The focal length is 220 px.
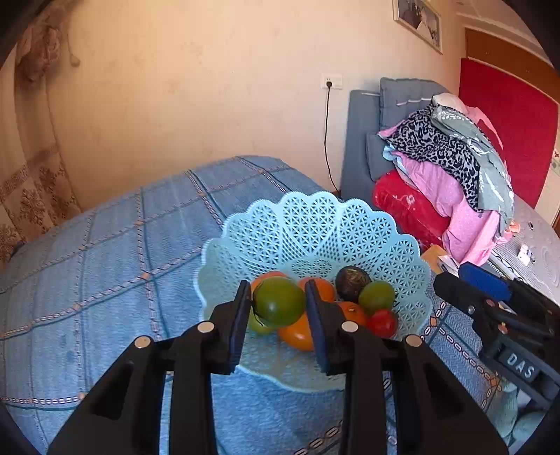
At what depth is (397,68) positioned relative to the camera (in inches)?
46.63

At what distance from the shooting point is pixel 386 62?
3.657 feet

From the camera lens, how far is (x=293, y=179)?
0.401m

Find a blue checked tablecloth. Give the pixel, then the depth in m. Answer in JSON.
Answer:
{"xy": [105, 280], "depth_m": 0.221}

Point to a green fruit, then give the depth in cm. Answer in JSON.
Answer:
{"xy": [278, 300], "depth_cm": 10.3}

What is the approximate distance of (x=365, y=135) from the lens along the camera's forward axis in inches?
49.16

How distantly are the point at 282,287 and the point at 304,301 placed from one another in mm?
16

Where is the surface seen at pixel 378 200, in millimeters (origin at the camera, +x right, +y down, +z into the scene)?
(655, -202, 1277)

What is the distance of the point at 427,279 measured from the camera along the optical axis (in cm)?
15.7

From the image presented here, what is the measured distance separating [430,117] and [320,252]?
1.441 m

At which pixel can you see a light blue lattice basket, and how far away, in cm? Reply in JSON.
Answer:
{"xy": [315, 224], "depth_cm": 26.3}

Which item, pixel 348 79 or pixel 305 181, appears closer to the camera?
pixel 305 181

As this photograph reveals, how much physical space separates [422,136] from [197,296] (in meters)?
1.462

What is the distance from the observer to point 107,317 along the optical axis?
7.23 inches

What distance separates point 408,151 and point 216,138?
1.101m

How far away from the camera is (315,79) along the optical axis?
1.017 metres

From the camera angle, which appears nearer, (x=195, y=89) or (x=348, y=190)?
(x=195, y=89)

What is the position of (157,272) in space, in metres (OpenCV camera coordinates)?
(-0.152, 0.052, 0.239)

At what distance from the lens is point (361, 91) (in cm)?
113.2

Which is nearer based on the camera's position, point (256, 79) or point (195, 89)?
point (195, 89)
